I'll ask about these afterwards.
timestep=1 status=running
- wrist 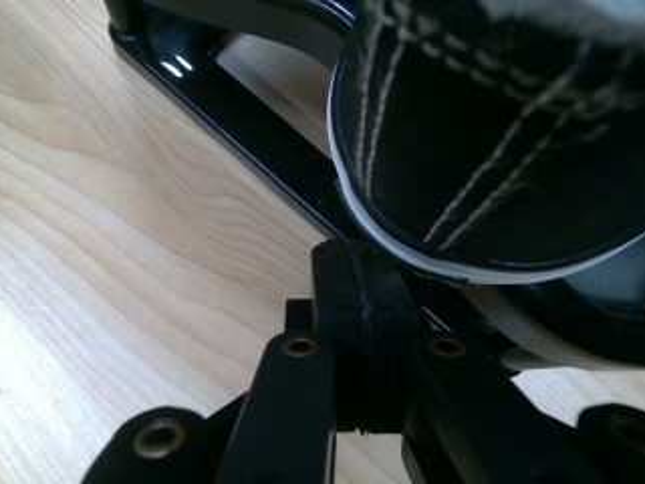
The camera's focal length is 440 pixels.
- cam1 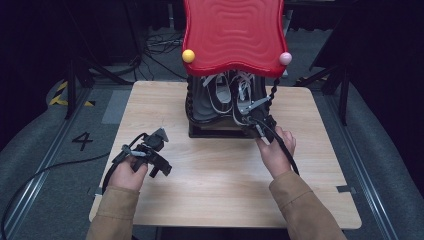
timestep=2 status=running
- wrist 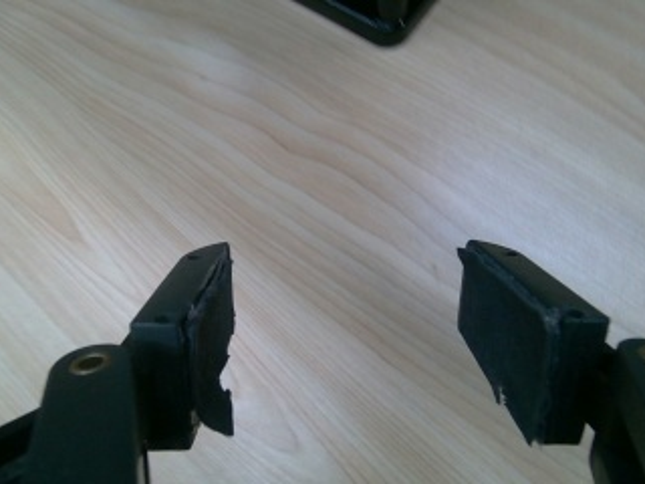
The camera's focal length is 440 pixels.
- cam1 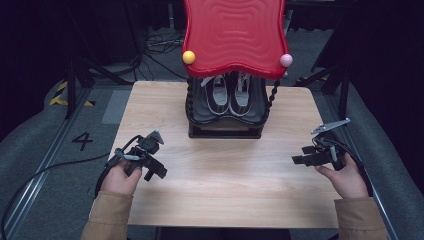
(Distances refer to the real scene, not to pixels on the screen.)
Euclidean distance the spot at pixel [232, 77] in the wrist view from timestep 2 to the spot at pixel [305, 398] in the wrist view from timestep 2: 6.9 in
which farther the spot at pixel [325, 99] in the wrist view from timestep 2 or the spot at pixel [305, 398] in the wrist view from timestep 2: the spot at pixel [325, 99] in the wrist view from timestep 2
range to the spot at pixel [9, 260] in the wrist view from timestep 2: 9.2 in
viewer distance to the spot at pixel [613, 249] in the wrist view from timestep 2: 7.9 in
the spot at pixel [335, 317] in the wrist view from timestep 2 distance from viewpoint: 8.1 in
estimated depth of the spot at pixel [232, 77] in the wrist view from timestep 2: 9.7 in
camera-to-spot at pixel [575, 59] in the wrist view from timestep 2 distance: 8.8 in
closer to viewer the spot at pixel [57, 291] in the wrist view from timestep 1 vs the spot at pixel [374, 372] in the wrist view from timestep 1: the spot at pixel [374, 372] in the wrist view from timestep 1
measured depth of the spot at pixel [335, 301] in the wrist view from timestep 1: 3.4 in
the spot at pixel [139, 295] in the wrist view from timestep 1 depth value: 8.0 in
